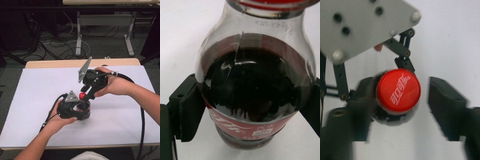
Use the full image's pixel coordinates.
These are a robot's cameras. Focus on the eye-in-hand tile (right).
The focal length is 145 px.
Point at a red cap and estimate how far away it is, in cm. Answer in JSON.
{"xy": [398, 90], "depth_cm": 10.6}
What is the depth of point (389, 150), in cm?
27.1
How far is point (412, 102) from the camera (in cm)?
10.7
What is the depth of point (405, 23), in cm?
8.8
